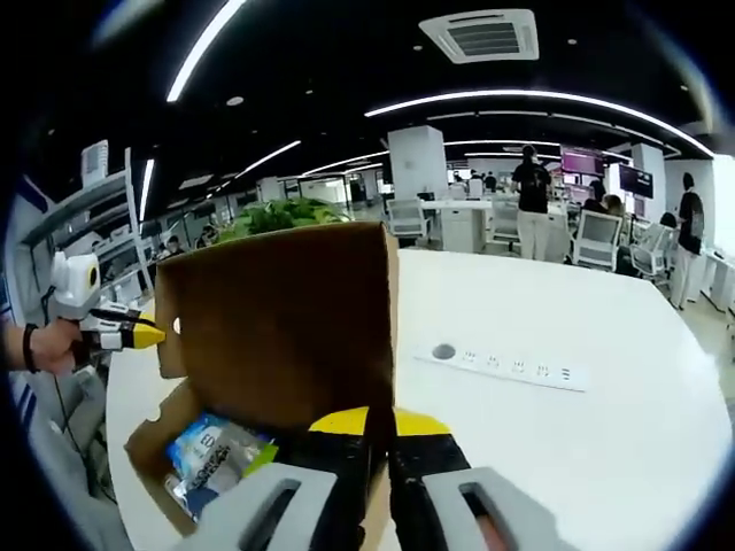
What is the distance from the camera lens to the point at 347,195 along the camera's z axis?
524.8cm

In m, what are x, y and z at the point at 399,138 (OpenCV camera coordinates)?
(0.463, -3.521, 4.605)

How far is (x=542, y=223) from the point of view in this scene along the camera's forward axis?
6.818 feet

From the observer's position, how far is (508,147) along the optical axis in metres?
4.606

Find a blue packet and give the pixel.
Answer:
[207,442]

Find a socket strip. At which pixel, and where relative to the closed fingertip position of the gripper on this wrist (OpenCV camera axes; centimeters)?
(505,367), offset (18.8, 5.8, 20.3)

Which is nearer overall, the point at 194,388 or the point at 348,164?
the point at 194,388

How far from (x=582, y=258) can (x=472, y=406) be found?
2.354 metres

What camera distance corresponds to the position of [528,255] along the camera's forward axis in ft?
7.636

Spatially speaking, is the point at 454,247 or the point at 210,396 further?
the point at 454,247

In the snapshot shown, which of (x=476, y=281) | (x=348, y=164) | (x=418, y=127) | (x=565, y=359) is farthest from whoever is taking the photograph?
(x=348, y=164)

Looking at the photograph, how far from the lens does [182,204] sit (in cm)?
407.8

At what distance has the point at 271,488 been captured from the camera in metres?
0.045

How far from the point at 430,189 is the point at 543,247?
3244 mm

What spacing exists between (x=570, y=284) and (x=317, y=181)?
18.865 feet

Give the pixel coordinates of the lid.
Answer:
(283,321)

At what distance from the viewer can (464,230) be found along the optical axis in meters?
2.809

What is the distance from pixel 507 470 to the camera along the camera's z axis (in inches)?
7.24

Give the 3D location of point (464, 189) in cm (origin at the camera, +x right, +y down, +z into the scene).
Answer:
(187.4, -229.8, 470.0)

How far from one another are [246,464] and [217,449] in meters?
0.048
